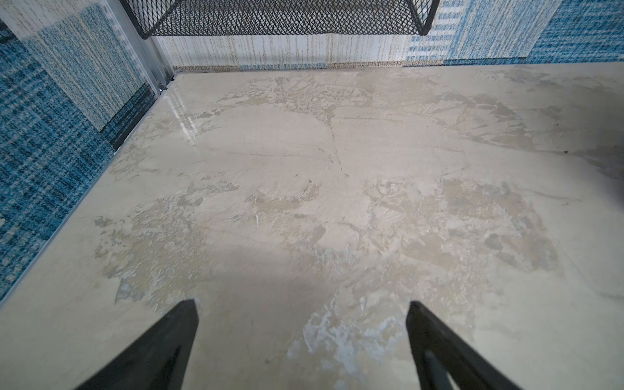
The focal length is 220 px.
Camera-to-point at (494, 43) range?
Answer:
35.3 cm
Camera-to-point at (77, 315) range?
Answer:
15.9 cm
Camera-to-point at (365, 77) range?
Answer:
33.5 cm
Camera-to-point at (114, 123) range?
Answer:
33.5 cm
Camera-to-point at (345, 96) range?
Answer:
30.6 cm
